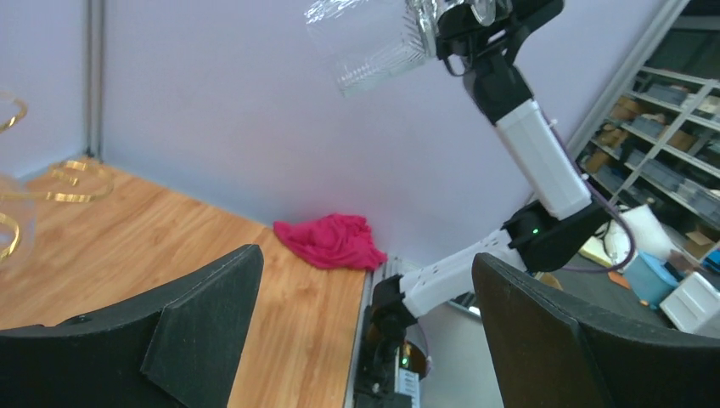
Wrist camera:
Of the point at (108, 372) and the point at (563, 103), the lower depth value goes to the point at (108, 372).
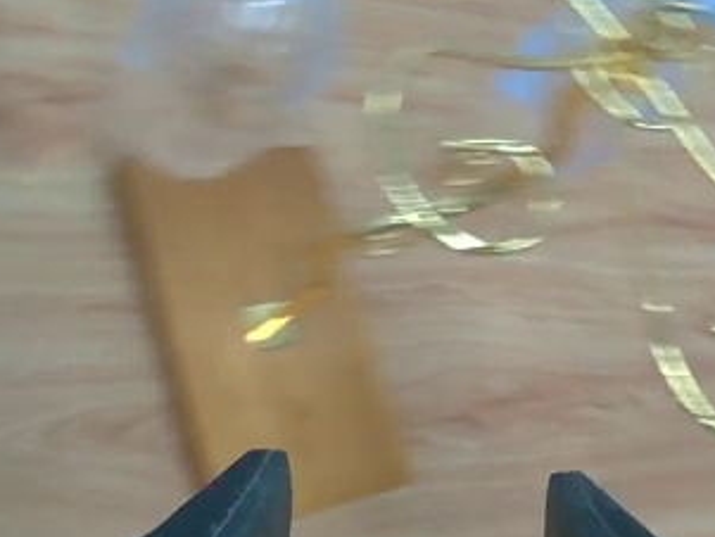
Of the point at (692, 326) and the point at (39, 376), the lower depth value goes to the point at (39, 376).
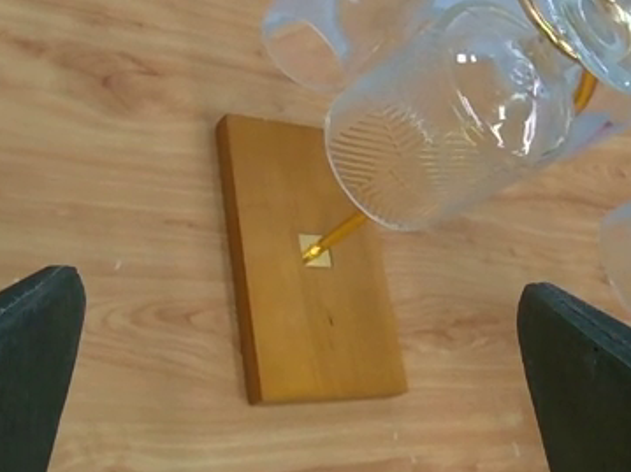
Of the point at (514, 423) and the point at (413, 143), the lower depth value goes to the point at (413, 143).
